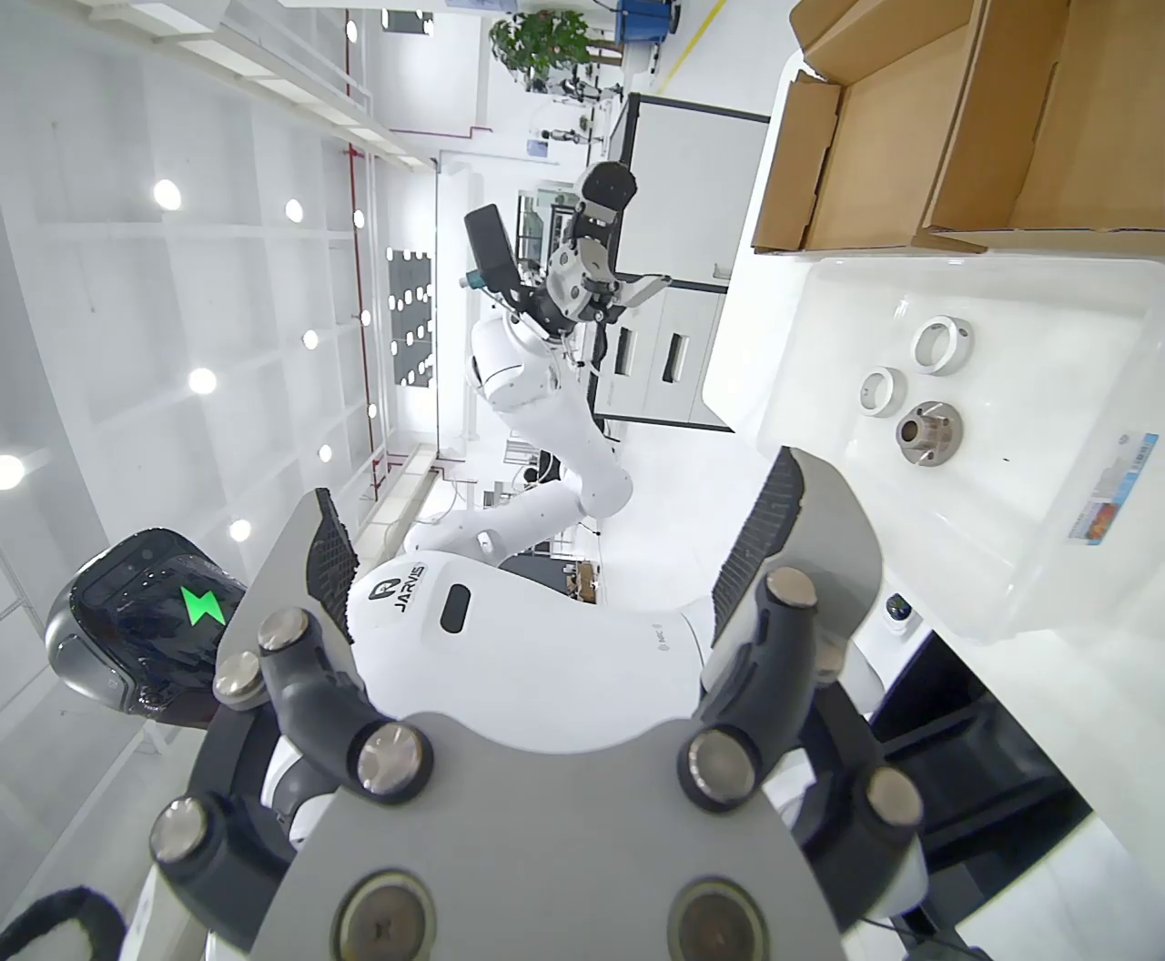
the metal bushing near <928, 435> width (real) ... 5cm.
